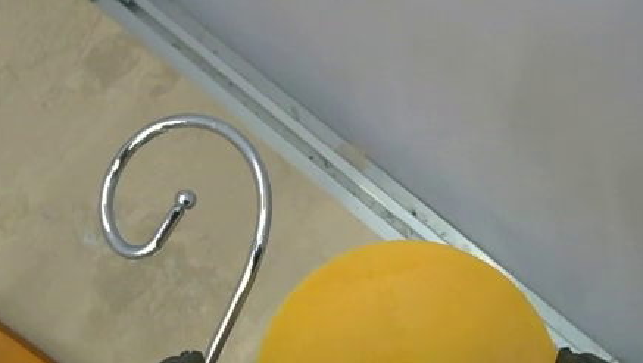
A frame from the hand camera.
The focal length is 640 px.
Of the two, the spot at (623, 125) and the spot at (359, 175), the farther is the spot at (359, 175).
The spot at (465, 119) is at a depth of 37 centimetres.
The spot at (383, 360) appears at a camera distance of 16 centimetres.
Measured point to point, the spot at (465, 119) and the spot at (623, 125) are 12 centimetres apart.
